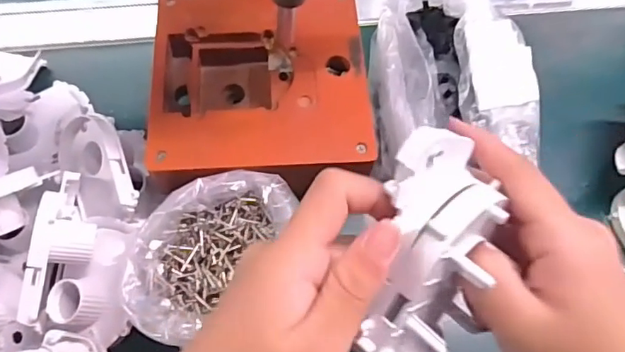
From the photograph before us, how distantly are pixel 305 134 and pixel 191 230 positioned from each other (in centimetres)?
10.0

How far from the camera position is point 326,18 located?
0.387 metres

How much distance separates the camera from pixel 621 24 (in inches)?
19.79

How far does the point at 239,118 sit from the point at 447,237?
199 millimetres

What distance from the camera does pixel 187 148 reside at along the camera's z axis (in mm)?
347

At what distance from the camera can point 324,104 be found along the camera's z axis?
1.190 feet

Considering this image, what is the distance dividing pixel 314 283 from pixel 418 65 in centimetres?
25.5

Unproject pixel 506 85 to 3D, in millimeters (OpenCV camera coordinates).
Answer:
(157, -73, 430)

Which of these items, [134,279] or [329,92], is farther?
[329,92]

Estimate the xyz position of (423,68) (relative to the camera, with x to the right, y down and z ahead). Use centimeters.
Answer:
(8.4, -8.1, 40.0)

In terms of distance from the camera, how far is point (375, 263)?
193 mm

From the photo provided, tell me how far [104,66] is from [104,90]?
2.2cm

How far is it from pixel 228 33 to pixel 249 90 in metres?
0.045

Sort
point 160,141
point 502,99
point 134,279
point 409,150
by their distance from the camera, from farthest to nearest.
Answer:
point 502,99 > point 160,141 > point 134,279 > point 409,150

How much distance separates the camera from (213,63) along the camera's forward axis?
0.405 metres

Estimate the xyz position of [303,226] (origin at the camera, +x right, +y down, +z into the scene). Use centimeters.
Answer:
(-0.3, 1.9, 19.5)

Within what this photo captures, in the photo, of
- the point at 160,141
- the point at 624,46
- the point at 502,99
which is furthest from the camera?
the point at 624,46

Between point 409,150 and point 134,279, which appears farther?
point 134,279

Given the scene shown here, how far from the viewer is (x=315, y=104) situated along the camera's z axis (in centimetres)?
36.2

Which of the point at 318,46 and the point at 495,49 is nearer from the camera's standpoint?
the point at 318,46

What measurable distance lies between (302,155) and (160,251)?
11.1cm

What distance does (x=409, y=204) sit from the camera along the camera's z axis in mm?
206

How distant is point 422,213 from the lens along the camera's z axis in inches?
8.08
